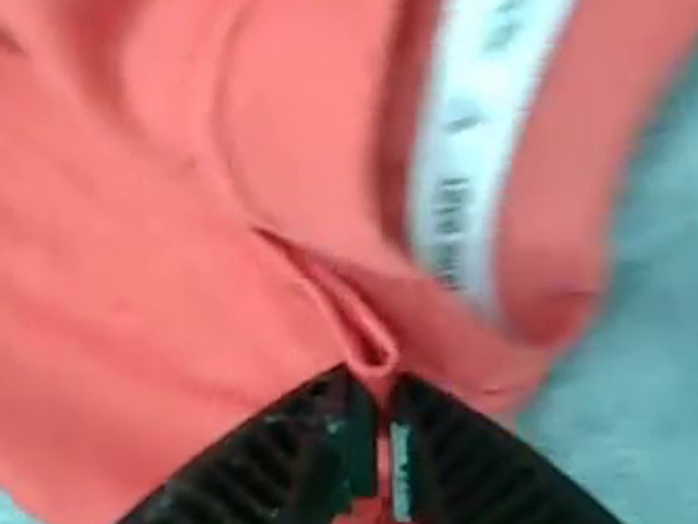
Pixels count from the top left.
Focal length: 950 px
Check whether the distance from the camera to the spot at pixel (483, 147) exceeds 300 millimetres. no
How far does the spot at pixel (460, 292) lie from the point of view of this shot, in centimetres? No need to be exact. 14
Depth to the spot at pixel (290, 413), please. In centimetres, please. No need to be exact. 12
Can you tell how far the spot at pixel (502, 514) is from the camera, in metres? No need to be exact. 0.10
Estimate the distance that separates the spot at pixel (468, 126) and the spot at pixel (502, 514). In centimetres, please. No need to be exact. 5
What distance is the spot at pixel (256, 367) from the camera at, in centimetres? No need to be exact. 16
